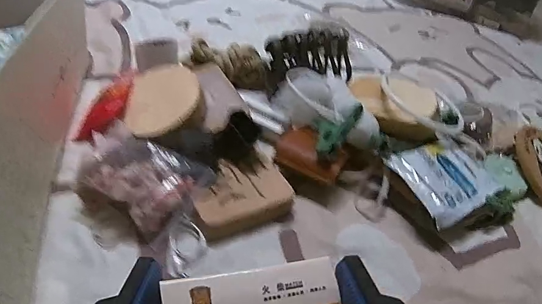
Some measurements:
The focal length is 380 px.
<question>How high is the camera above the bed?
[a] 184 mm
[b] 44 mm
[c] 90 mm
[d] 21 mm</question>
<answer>[a] 184 mm</answer>
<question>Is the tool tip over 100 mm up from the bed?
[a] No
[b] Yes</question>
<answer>[a] No</answer>
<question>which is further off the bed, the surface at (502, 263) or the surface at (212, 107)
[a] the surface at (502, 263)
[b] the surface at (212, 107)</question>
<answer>[b] the surface at (212, 107)</answer>
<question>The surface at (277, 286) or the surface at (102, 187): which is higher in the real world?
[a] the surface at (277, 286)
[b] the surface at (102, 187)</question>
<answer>[a] the surface at (277, 286)</answer>
